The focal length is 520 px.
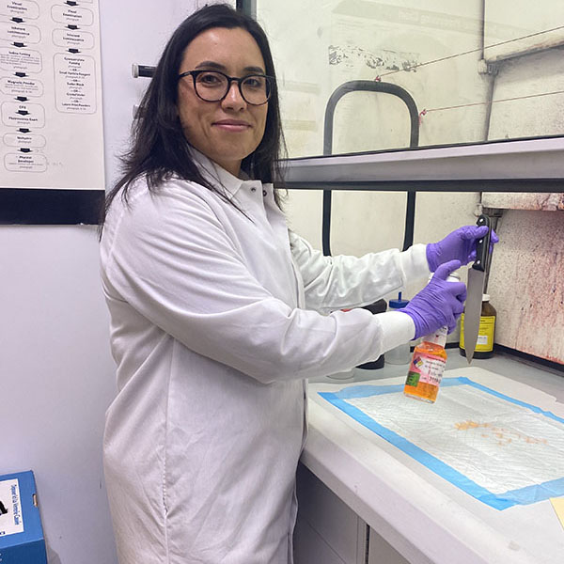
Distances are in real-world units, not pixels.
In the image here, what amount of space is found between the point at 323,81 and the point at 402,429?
1.01 m

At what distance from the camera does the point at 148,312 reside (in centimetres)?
86

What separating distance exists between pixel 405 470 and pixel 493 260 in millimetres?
914

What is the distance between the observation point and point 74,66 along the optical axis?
1.44 m

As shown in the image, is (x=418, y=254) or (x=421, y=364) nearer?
(x=421, y=364)

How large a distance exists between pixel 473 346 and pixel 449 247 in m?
0.24

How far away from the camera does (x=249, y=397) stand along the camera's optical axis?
36.0 inches

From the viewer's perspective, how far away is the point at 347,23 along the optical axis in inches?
55.9

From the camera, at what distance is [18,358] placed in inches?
58.6

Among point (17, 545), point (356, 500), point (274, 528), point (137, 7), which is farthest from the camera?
point (137, 7)

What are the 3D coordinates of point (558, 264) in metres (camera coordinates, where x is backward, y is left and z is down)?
(-1.36, -0.72, -0.05)

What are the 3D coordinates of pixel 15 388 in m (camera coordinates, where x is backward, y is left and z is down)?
(-1.49, 0.76, 0.30)

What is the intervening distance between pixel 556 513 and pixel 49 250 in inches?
53.4

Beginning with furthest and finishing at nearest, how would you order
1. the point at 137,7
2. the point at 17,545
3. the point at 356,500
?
the point at 137,7, the point at 17,545, the point at 356,500

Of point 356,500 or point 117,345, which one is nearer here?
point 356,500

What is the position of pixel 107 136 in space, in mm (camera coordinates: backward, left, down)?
(-1517, 505, -420)

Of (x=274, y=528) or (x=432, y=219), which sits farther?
(x=432, y=219)

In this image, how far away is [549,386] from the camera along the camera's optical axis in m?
1.30

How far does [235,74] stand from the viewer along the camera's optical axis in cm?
97

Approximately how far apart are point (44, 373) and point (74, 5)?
1027mm

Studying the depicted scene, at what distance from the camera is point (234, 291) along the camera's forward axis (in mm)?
814

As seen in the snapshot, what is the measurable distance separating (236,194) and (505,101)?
60 cm

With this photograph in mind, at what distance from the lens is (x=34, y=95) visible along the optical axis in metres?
1.41
